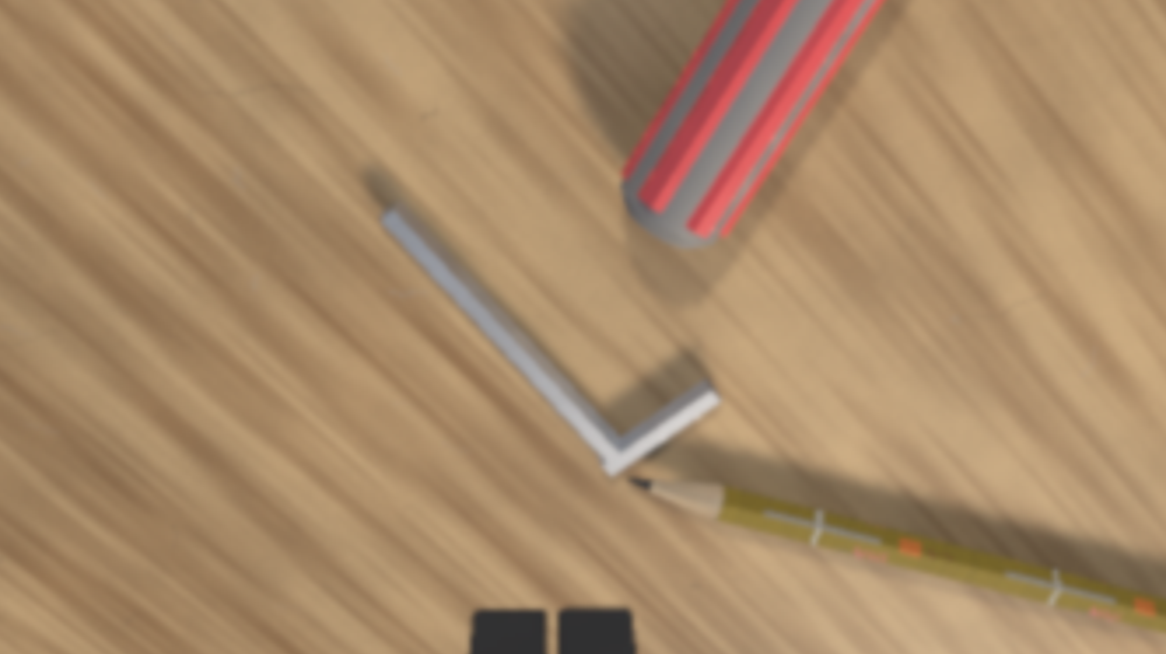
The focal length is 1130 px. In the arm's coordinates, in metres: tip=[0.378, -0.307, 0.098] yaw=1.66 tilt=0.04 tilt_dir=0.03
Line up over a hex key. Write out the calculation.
Hex key: at (533, 361)
Going straight down, the gripper lands at: (548, 313)
Offset right in the picture: about -0.004 m
Offset up in the picture: about -0.008 m
Picture right, in the arm's axes = (cos(yaw), sin(yaw)) = (cos(1.66), sin(1.66)) = (-0.089, 0.996)
Picture up, in the arm's axes = (-sin(yaw), cos(yaw)) = (-0.996, -0.089)
Move = offset right * picture right + offset up * picture up = -0.004 * (-0.089, 0.996) + (-0.008) * (-0.996, -0.089) = (0.008, -0.003) m
Goal = tip + move = (0.378, -0.307) + (0.008, -0.003) = (0.386, -0.310) m
Distance to move = sqrt(0.008^2 + (-0.003)^2) = 0.009 m
Lined up before the move (within 0.02 m)? 0.009 < 0.02, so yes
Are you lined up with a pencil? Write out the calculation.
Pencil: at (961, 564)
Going straight down, the gripper lands at: (548, 313)
Offset right in the picture: about 0.085 m
Offset up in the picture: about -0.056 m
Picture right, in the arm's axes = (cos(yaw), sin(yaw)) = (cos(1.66), sin(1.66)) = (-0.089, 0.996)
Picture up, in the arm's axes = (-sin(yaw), cos(yaw)) = (-0.996, -0.089)
Move = offset right * picture right + offset up * picture up = 0.085 * (-0.089, 0.996) + (-0.056) * (-0.996, -0.089) = (0.048, 0.090) m
Goal = tip + move = (0.378, -0.307) + (0.048, 0.090) = (0.426, -0.217) m
Distance to move = sqrt(0.048^2 + 0.090^2) = 0.102 m
Lined up (within 0.02 m)? 0.102 >= 0.02, so no
